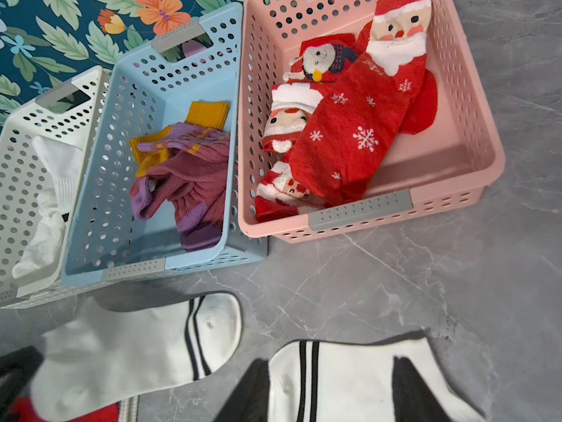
Question: To centre the pink basket at pixel x=441, y=164, which direction would be counterproductive to pan, right or left?
Answer: left

Question: To move the pale blue perforated plastic basket at pixel x=119, y=247 toward the frame edge it is already nearest, should the wrist yaw left or right?
Answer: right

